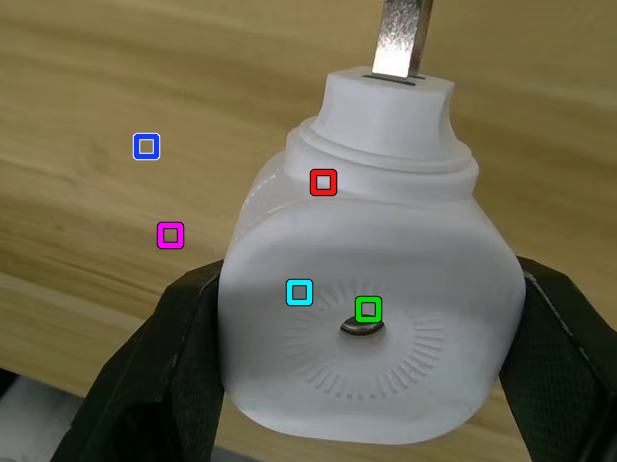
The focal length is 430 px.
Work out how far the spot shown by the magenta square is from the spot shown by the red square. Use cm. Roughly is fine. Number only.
14

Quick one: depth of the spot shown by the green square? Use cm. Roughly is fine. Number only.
8

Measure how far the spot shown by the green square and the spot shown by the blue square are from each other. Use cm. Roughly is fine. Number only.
15

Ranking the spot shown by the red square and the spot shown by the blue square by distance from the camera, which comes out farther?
spot shown by the blue square

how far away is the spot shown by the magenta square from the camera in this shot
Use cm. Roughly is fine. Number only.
20

